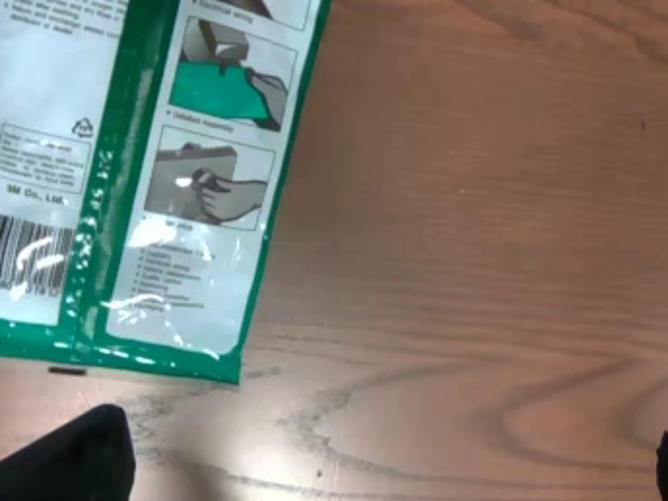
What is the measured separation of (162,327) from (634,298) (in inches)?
10.71

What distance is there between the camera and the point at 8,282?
28.3cm

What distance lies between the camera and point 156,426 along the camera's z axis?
329mm

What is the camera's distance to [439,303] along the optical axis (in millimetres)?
346

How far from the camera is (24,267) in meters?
0.282

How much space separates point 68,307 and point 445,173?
19.1cm

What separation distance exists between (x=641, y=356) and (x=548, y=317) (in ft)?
0.253

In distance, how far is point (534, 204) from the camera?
343 mm

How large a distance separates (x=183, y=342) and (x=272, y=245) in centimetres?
6.2

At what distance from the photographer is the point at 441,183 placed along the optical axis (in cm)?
32.9

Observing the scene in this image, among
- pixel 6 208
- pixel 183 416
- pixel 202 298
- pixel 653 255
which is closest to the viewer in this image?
pixel 6 208

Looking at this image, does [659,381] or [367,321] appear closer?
[367,321]

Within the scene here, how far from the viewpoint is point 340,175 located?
1.039 ft

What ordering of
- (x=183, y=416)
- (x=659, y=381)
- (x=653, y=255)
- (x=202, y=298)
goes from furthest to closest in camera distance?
1. (x=659, y=381)
2. (x=653, y=255)
3. (x=183, y=416)
4. (x=202, y=298)

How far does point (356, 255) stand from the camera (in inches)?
12.95

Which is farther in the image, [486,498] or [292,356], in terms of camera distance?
[486,498]

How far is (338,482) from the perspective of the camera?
360 mm

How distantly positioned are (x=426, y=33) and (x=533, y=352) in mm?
192

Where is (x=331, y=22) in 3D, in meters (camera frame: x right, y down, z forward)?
(-0.001, -0.109, 0.297)

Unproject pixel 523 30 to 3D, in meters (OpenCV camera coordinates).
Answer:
(0.099, -0.115, 0.317)

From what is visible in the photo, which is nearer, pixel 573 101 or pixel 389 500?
pixel 573 101

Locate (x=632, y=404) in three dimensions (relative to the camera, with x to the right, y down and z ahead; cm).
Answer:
(19.1, 9.9, 39.3)

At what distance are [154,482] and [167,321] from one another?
0.094 meters
